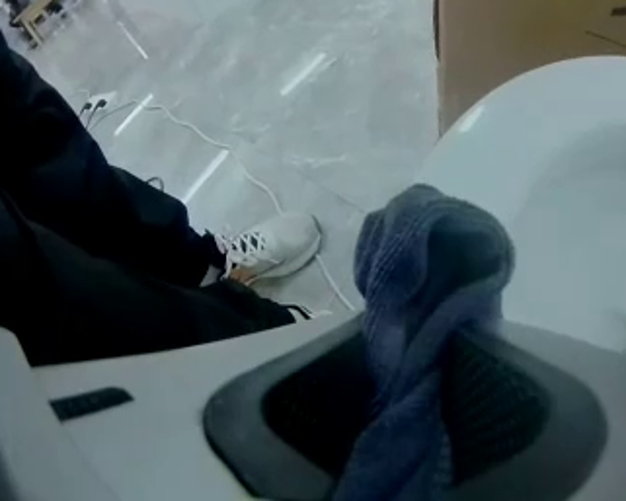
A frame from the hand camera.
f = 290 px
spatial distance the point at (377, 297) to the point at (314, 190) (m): 0.573
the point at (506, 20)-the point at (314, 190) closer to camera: point at (506, 20)
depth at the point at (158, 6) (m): 1.206
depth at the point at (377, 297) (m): 0.097
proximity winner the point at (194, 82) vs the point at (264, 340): point at (264, 340)
